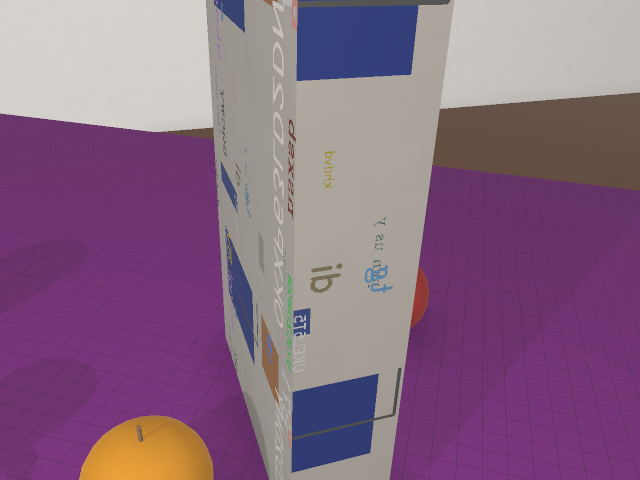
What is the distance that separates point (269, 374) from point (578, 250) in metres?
0.439

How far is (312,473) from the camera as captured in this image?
0.307m

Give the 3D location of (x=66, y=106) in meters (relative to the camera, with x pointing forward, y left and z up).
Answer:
(2.917, 1.239, 0.652)

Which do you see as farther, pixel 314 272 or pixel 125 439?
pixel 125 439

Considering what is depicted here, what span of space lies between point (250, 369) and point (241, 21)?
8.48 inches

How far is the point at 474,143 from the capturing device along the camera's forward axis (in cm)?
313.4

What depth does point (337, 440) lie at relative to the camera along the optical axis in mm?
300

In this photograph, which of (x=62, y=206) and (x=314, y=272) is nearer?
(x=314, y=272)

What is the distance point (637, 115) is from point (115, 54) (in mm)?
3031

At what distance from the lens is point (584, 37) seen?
374.0cm

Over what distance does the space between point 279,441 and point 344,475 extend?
0.039 m

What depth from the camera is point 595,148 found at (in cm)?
312.8

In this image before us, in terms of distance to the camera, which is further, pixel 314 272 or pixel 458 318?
pixel 458 318

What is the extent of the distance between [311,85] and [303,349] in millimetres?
117

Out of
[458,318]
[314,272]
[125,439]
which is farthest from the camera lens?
[458,318]

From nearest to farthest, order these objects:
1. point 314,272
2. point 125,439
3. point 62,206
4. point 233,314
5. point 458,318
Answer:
point 314,272, point 125,439, point 233,314, point 458,318, point 62,206

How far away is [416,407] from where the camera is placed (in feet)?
1.413

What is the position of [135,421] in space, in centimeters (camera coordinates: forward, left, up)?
(32.9, 10.2, -10.0)

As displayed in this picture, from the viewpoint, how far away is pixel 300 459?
298mm

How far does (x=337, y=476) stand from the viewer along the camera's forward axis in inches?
12.37

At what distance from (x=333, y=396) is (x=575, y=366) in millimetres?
275

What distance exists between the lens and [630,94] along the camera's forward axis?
159.83 inches

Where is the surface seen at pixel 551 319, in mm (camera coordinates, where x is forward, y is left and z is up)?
(528, -205, -70)
